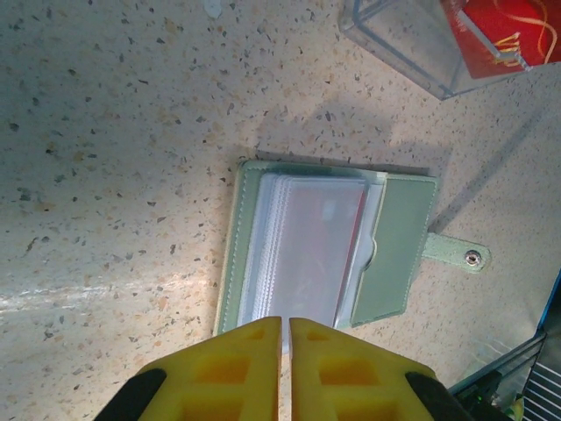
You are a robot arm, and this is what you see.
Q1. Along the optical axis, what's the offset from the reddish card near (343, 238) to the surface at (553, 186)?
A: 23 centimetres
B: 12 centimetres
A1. A

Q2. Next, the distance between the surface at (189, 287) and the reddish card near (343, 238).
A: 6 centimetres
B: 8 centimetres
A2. B

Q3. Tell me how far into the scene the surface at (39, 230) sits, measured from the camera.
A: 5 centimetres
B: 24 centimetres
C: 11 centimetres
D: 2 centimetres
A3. C

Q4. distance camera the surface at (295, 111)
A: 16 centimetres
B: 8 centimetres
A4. A

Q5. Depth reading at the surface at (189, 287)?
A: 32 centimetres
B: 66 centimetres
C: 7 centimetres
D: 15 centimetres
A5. D

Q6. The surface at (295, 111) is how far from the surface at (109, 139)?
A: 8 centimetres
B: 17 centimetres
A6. A

